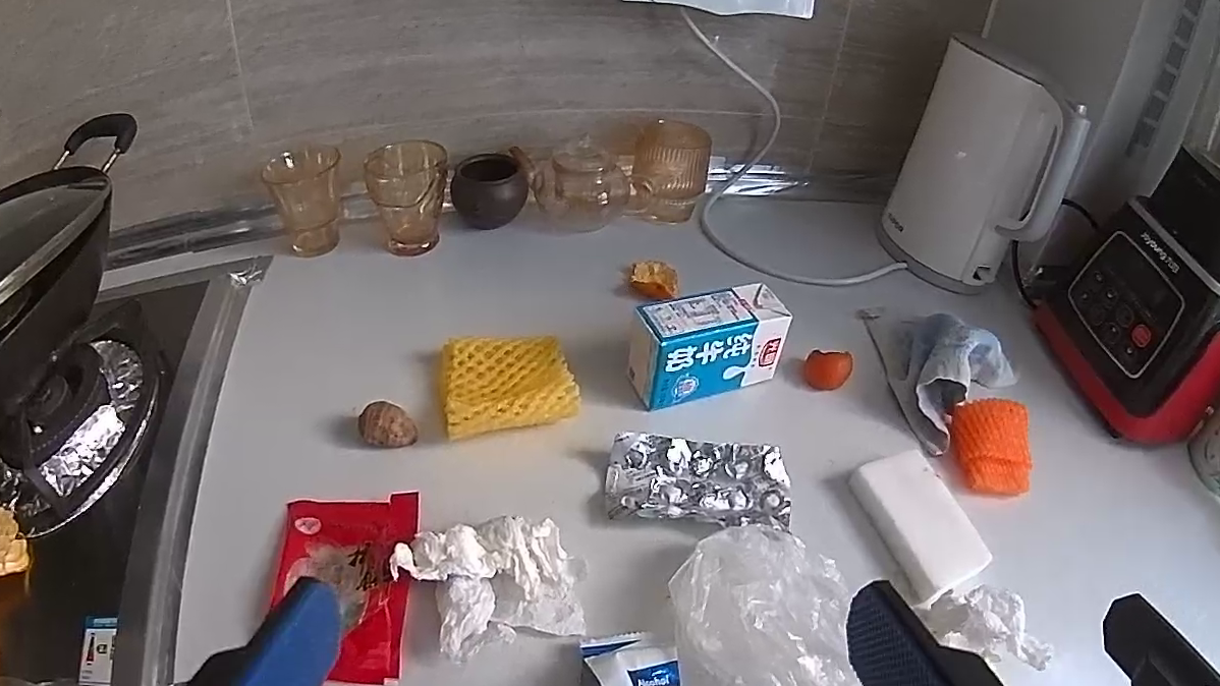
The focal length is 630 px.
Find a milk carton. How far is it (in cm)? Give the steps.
Position in the image: (706, 359)
Opposite edges: (699, 294), (721, 394)
Size in the image = √((721 - 699)² + (394 - 294)²) = 102 px
Physical size ≈ 7.4 cm
Distance from the camera = focal length · physical size / size in the image = 630 · 7.4 / 102 = 45.7 cm
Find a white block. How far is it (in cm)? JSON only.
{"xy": [918, 522], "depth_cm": 36.6}
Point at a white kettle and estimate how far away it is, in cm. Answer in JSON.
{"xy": [981, 206], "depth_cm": 50.2}
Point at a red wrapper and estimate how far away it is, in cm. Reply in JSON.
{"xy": [349, 572], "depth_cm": 33.4}
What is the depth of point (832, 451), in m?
0.427
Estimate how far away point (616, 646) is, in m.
0.320
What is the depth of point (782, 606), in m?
0.324
